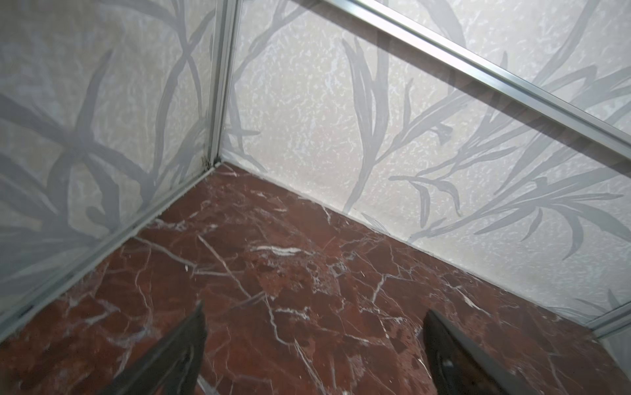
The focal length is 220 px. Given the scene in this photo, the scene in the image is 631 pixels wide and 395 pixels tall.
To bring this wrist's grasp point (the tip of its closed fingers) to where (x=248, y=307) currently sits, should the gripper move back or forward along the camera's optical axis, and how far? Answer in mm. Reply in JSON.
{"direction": "forward", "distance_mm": 234}

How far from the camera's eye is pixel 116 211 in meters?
0.374

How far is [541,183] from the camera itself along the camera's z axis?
50.8 centimetres

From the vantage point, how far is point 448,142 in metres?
0.500

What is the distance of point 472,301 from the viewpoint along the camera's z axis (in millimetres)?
525

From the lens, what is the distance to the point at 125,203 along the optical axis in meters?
0.385

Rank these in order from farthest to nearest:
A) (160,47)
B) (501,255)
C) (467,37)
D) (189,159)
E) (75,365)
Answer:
(501,255) > (189,159) > (467,37) > (160,47) > (75,365)

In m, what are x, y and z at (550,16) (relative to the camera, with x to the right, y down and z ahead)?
(0.397, -0.282, 0.372)

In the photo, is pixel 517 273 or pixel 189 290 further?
pixel 517 273

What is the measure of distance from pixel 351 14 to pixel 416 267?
52.1cm

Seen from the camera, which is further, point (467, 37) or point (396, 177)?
point (396, 177)

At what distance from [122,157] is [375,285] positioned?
1.624ft

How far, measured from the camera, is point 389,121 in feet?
1.644

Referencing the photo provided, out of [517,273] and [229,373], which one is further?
[517,273]

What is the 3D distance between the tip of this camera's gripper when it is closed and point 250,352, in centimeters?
25.3

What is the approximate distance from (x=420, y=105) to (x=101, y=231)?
24.57 inches

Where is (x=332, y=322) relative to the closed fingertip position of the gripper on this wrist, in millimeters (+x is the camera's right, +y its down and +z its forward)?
(30, 140, 265)

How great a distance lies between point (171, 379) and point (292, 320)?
0.289m

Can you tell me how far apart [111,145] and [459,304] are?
71.7 cm

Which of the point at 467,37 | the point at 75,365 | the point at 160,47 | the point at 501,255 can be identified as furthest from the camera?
the point at 501,255

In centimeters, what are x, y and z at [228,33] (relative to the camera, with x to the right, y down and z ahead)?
(-17.3, -30.7, 44.7)

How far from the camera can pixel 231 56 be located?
0.477m

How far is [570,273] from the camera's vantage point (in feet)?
1.983

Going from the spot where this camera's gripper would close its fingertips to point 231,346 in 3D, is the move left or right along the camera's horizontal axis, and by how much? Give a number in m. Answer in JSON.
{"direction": "left", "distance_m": 0.106}

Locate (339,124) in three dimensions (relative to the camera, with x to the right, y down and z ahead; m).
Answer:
(0.058, -0.157, 0.521)

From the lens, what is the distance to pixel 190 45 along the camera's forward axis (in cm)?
39.7

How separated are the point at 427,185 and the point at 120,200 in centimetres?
64.1
